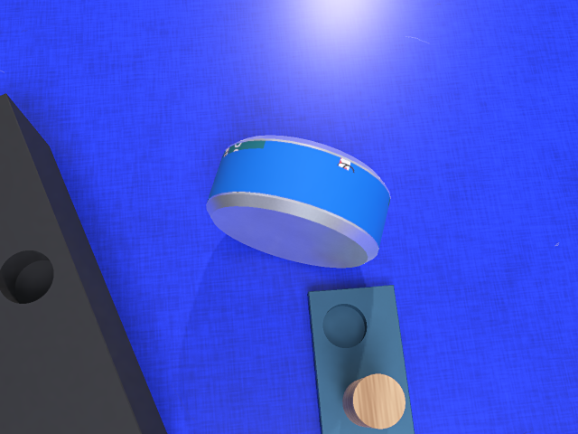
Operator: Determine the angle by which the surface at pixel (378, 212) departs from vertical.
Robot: 29 degrees
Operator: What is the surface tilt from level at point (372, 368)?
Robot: 0 degrees
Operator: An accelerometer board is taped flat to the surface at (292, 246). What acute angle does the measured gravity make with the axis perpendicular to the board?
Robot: 90 degrees
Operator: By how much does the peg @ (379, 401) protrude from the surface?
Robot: 4 centimetres
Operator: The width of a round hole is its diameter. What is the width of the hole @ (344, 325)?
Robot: 2 centimetres
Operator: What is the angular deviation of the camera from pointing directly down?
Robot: 18 degrees
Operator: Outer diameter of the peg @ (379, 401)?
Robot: 2 centimetres
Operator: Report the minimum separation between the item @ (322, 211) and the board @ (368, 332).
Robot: 1 centimetre
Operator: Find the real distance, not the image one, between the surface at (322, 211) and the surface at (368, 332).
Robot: 9 centimetres
